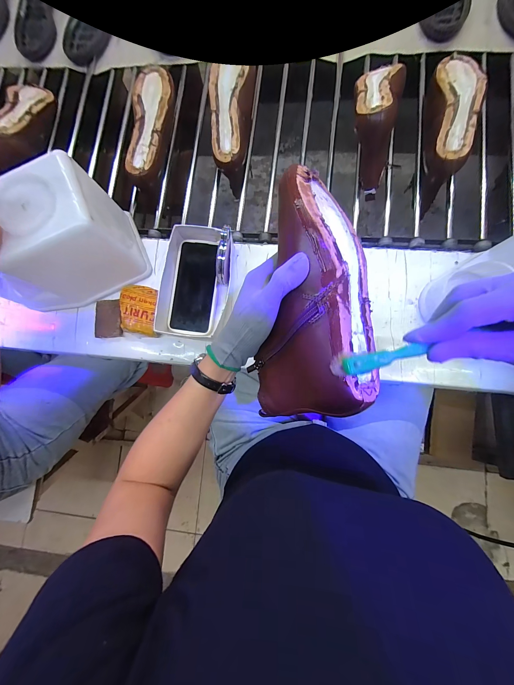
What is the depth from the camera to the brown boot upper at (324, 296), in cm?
24.7
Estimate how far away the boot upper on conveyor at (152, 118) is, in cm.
53.0
